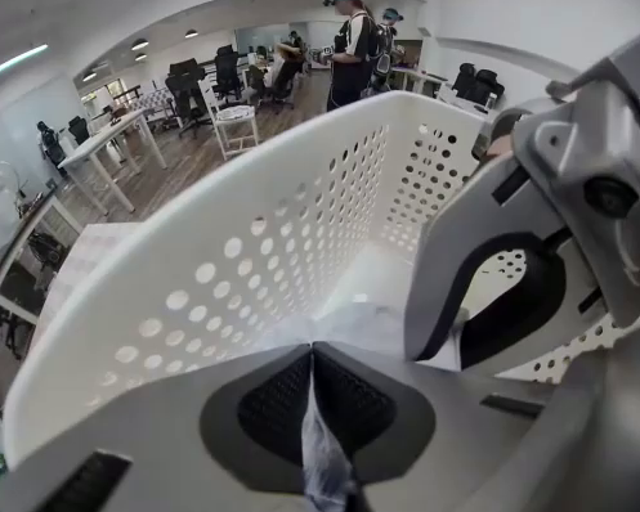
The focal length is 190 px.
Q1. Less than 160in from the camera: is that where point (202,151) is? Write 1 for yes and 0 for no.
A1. 1

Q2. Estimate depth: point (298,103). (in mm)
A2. 2974mm

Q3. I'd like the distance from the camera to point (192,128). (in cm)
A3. 235.1cm

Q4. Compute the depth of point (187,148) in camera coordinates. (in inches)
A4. 81.0in

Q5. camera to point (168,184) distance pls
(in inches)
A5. 64.2in

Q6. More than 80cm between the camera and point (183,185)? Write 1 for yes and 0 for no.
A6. 1

